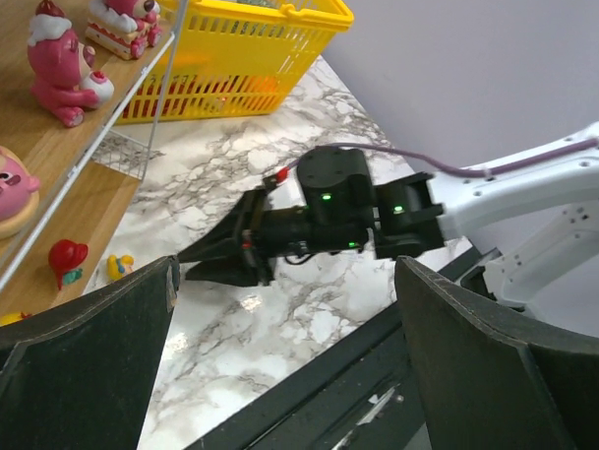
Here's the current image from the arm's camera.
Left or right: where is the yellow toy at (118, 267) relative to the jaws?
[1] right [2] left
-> 2
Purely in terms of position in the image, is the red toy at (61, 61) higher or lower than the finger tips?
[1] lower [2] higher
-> 2
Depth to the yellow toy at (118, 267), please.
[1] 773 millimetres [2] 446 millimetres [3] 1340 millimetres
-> 2
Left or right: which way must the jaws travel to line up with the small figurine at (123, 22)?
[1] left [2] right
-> 1
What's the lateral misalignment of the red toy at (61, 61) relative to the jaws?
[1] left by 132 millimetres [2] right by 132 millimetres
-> 1
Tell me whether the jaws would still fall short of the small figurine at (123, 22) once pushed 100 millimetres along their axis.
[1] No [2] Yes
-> 2
